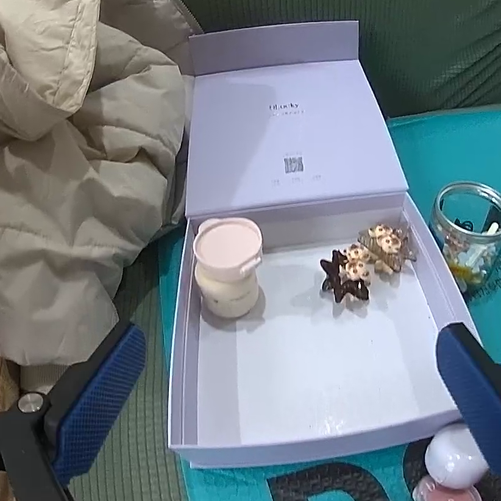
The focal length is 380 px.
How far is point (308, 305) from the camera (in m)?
0.337
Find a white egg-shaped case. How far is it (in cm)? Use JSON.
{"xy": [451, 456], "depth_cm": 19.4}
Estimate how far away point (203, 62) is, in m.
0.456
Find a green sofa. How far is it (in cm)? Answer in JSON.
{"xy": [426, 26], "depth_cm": 51.7}
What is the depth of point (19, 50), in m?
0.254
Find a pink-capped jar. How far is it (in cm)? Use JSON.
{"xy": [228, 267], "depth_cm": 28.6}
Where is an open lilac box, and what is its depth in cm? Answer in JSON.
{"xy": [305, 450], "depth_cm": 21.1}
